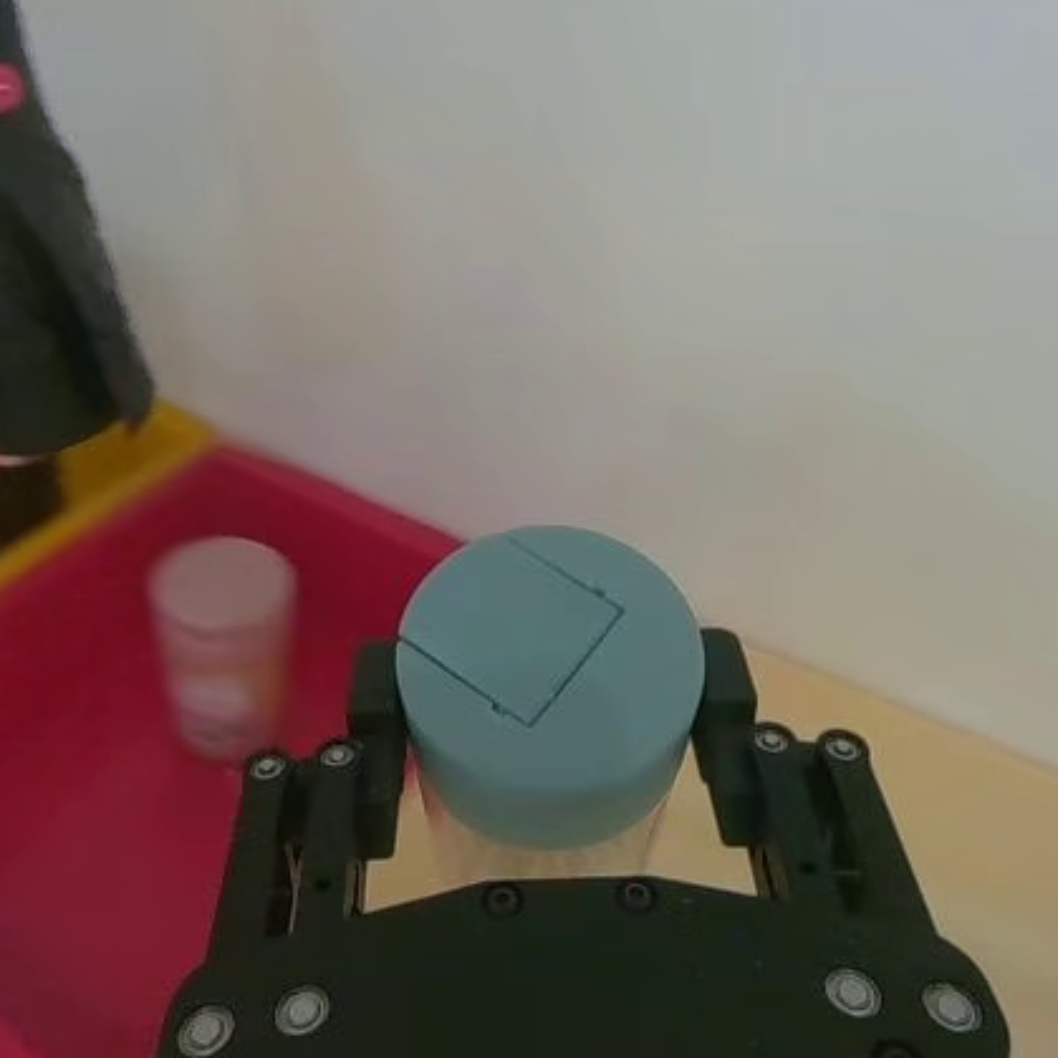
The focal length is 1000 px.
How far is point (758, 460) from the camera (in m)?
0.354
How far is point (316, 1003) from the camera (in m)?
0.100
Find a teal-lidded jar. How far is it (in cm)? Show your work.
Location: (551, 667)
Opposite edges: (404, 710), (701, 695)
Apparent size = √((701 − 404)² + (710 − 695)²) = 297 px
Actual size ≈ 4.7 cm
Distance from the camera = focal length × actual size / apparent size = 1000 × 4.7 / 297 = 15.8 cm
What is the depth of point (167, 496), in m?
0.427
